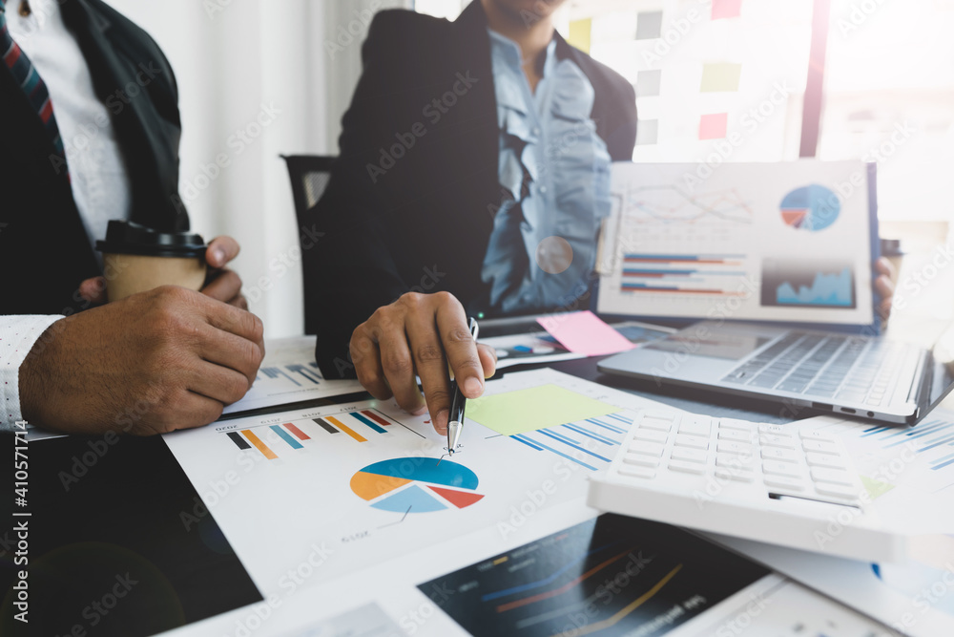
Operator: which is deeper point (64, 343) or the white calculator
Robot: Seen from the camera, of point (64, 343) and the white calculator the further one is point (64, 343).
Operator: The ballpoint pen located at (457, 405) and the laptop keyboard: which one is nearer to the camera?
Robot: Comparing how far the ballpoint pen located at (457, 405) and the laptop keyboard are from the camera, the nearer is the ballpoint pen.
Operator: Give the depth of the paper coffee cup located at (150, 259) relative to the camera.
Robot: The paper coffee cup located at (150, 259) appears at a camera distance of 43.3 cm.
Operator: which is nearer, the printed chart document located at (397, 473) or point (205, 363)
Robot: Of the printed chart document located at (397, 473) and point (205, 363), the shallower in depth is the printed chart document located at (397, 473).
